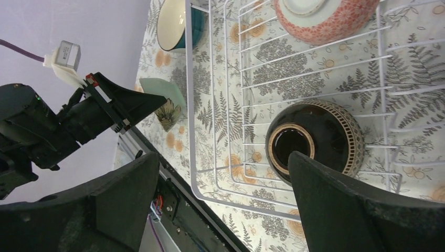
What lateral offset separates the pink bowl at 325,21 from the gripper's fingertips?
Estimate: 10 centimetres right.
The gripper tips — how far from the dark brown bowl at 335,131?
Estimated at 14 centimetres.
In the direction the fingers point, how far is the pink bowl at 325,21 ahead of the jaws?
15 centimetres ahead.
